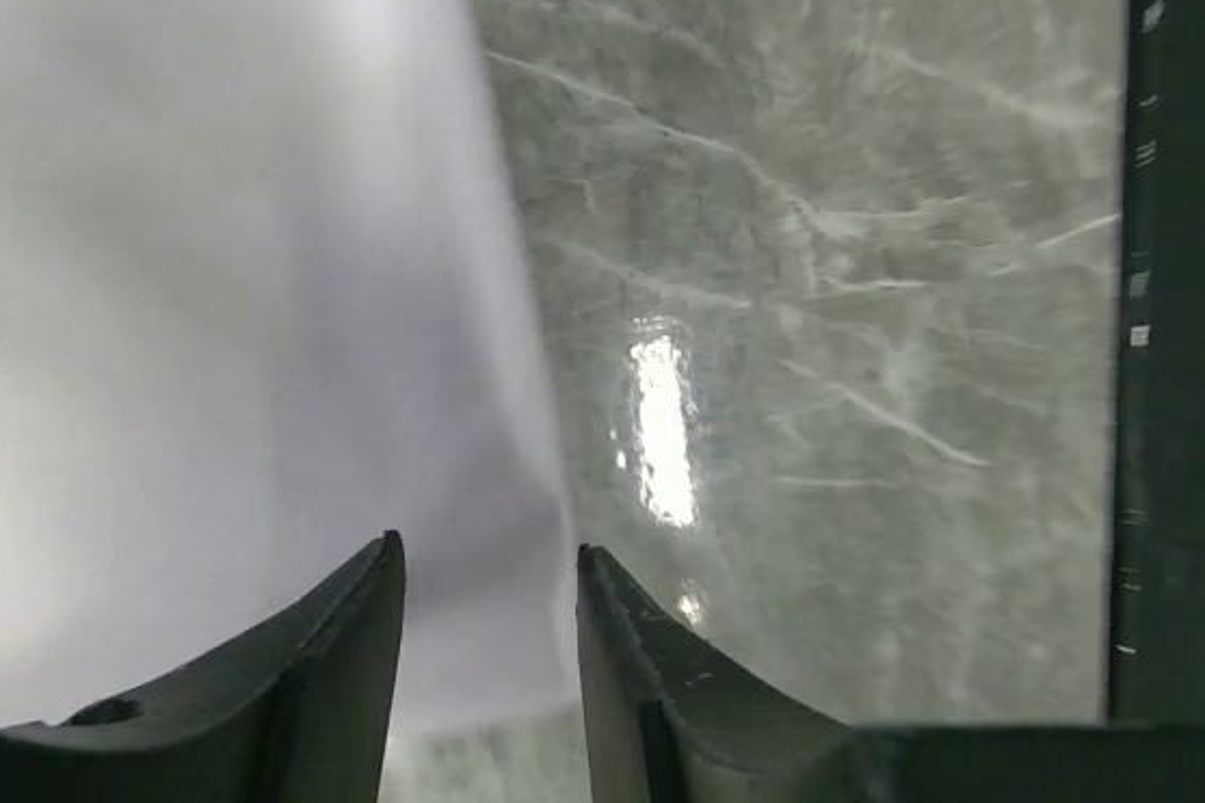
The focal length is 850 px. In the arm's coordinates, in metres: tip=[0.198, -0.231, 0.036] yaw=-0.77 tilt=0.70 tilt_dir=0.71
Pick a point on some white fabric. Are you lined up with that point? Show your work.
White fabric: at (187, 327)
Where the gripper would land if it went straight down: (485, 520)
Gap right in the image ≈ -0.058 m
Gap up in the image ≈ 0.040 m
Image right, in the arm's axes = (cos(yaw), sin(yaw)) = (cos(-0.77), sin(-0.77)) = (0.718, -0.696)
Image up, in the arm's axes = (-sin(yaw), cos(yaw)) = (0.696, 0.718)
Move = gap right * image right + gap up * image up = -0.058 * (0.718, -0.696) + 0.040 * (0.696, 0.718) = (-0.014, 0.069) m
Goal = tip + move = (0.198, -0.231) + (-0.014, 0.069) = (0.184, -0.162) m
Distance to move = sqrt((-0.014)^2 + 0.069^2) = 0.070 m
Lined up (within 0.02 m)? 0.070 >= 0.02, so no
